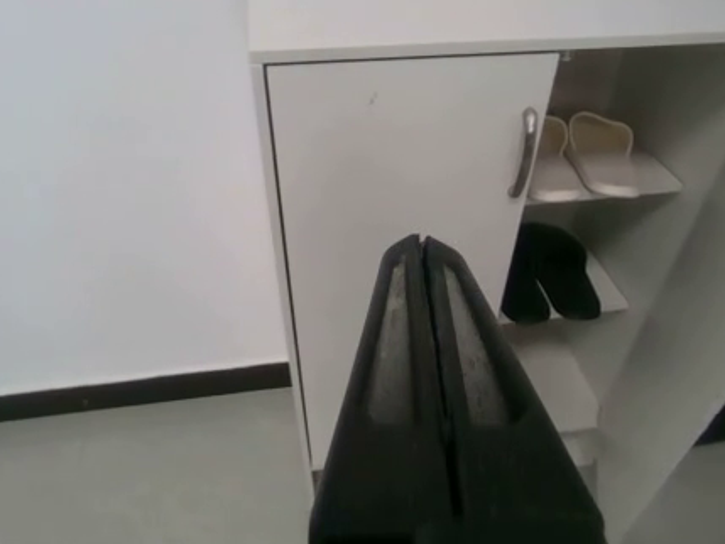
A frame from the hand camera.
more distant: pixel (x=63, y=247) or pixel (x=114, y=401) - pixel (x=114, y=401)
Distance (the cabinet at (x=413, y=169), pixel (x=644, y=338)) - 0.57 metres
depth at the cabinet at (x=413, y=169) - 0.56 metres
